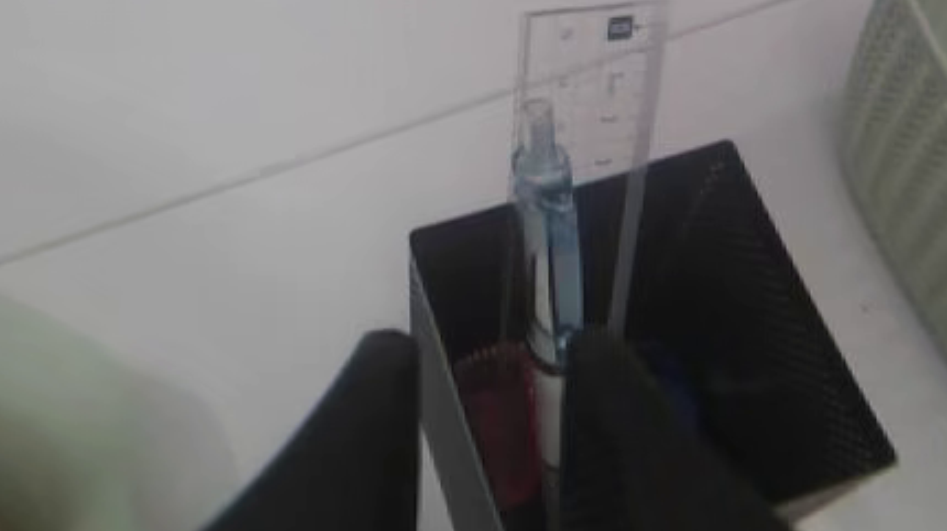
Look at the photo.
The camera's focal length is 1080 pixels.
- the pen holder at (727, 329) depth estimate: 25 cm
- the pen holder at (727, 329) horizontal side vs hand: right
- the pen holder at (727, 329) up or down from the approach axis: down
